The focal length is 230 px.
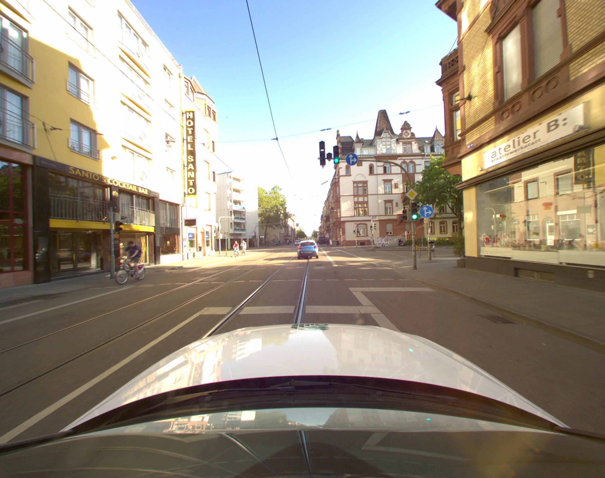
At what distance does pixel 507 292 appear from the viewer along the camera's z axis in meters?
5.61

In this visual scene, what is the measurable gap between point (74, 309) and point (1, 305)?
3.05m

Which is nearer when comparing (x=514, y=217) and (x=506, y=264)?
(x=506, y=264)

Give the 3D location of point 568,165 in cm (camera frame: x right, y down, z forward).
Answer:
(800, -217, 691)

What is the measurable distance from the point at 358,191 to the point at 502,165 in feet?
123

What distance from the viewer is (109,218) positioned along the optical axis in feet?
40.5

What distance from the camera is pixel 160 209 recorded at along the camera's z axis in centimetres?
1785

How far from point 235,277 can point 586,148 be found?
37.3 ft

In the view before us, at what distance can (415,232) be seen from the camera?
43.4 meters

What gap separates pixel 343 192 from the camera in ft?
143

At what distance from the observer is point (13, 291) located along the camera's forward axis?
322 inches

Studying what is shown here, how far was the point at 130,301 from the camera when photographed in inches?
251

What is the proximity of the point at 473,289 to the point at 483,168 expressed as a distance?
4.63 m

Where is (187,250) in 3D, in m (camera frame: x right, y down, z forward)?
(-10.96, 1.20, 20.85)

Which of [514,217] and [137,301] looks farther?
[514,217]

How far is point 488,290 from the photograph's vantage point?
5.86 meters

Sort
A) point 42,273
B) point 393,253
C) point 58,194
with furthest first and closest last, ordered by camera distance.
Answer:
point 393,253, point 58,194, point 42,273

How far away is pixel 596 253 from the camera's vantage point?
5045 millimetres

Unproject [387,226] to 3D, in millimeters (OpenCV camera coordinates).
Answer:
(15431, -2128, 43314)

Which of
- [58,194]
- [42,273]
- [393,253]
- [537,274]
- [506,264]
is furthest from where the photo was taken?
[393,253]

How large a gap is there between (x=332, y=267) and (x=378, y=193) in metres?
34.7

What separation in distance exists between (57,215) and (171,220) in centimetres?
885

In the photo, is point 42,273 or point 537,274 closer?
point 537,274
